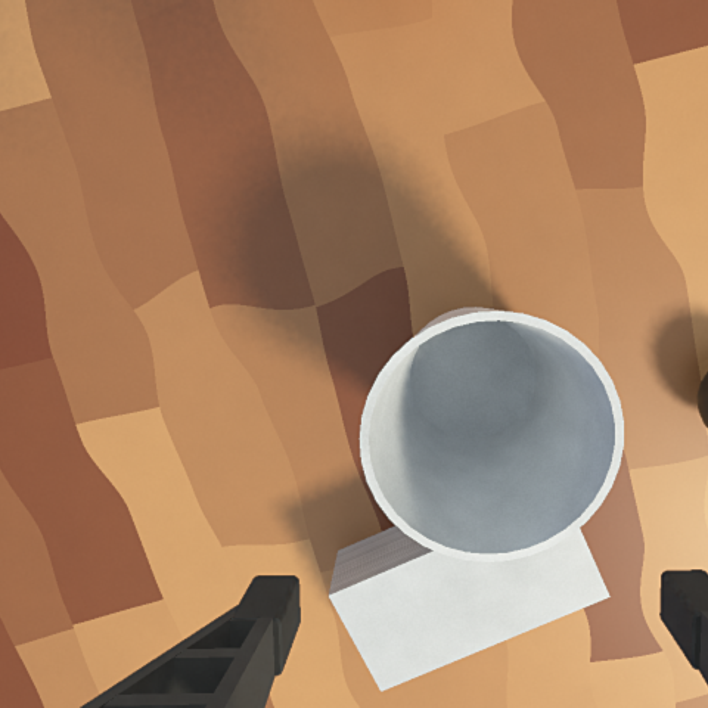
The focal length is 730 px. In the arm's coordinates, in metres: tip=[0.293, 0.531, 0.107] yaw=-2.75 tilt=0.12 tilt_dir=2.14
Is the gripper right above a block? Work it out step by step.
Block: pixel (450, 599)
Where the gripper would land: (446, 381)
Offset right in the image ≈ 0.000 m
Offset up in the image ≈ -0.086 m
Image right, in the arm's axes = (cos(yaw), sin(yaw)) = (cos(-2.75), sin(-2.75)) = (-0.924, -0.382)
Image up, in the arm's axes = (-sin(yaw), cos(yaw)) = (0.382, -0.924)
Move = offset right · image right + offset up · image up = 0.000 · (-0.924, -0.382) + (-0.086) · (0.382, -0.924) = (-0.033, 0.079) m
Target = tip + move = (0.293, 0.531) + (-0.033, 0.079) = (0.260, 0.610) m
Distance to move = √((-0.033)² + 0.079²) = 0.086 m
Lined up (within 0.02 m)? 0.086 ≥ 0.02, so no
